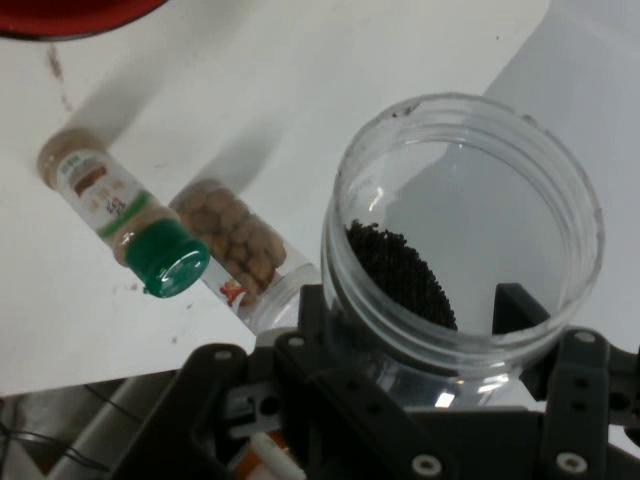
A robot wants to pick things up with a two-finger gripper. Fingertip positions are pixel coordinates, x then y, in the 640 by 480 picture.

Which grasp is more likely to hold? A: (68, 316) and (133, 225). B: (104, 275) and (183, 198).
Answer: B

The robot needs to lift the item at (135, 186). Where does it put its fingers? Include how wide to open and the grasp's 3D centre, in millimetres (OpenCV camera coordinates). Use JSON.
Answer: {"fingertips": [[98, 277], [189, 197]], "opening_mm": 60, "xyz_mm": [-89, -1, 307]}

